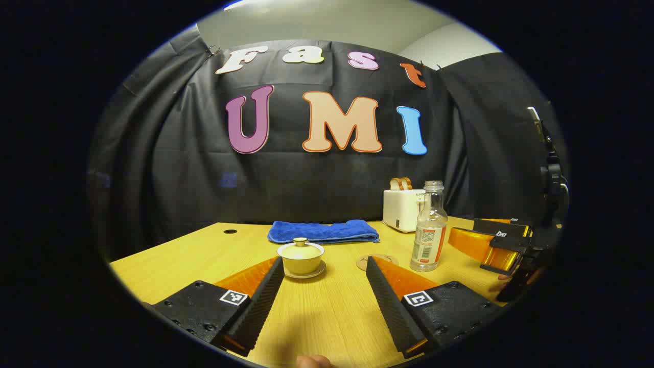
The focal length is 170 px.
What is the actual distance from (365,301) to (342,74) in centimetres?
90.2

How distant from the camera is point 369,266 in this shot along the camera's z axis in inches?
5.37

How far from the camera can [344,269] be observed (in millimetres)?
289

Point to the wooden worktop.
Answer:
(316, 312)

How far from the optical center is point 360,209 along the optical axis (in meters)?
0.686

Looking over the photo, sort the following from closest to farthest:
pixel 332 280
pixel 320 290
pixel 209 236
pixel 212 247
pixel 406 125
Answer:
pixel 320 290
pixel 332 280
pixel 212 247
pixel 209 236
pixel 406 125

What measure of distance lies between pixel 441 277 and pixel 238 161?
0.767 meters

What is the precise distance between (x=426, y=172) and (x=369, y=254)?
1.869 feet

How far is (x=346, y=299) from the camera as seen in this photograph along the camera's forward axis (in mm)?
186

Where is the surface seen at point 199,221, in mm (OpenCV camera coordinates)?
(-602, 177, 561)

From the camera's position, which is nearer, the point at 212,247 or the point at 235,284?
the point at 235,284

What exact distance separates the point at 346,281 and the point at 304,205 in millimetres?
449

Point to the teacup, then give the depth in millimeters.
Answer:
[301,259], 235 millimeters

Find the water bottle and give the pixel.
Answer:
[428, 230]

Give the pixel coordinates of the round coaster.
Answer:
(388,260)

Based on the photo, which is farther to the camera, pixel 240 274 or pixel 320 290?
pixel 320 290

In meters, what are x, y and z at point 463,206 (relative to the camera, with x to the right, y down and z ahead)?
(0.783, 0.129, 0.734)

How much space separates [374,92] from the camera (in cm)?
64.1

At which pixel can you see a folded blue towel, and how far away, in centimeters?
(323, 231), 45.0 centimeters

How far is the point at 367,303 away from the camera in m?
0.171

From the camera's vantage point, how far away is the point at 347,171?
2.150 feet

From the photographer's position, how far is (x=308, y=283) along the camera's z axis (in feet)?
0.770

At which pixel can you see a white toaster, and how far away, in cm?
(404, 207), 49.3 cm
